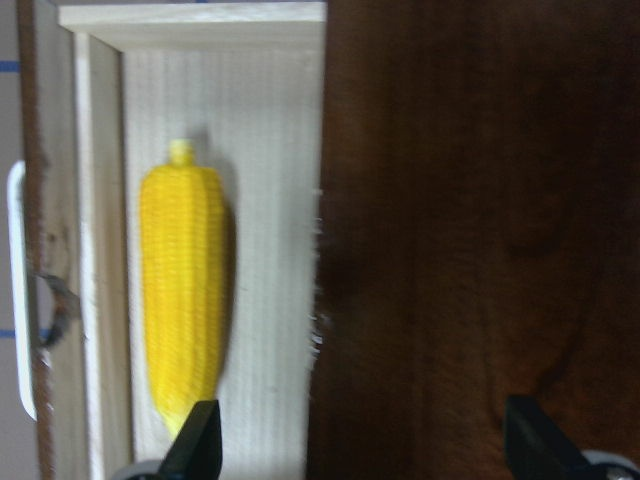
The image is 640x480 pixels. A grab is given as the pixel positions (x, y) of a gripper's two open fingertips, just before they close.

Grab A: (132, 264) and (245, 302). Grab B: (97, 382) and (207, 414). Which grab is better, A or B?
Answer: A

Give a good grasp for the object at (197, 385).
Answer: [[135, 284], [245, 283]]

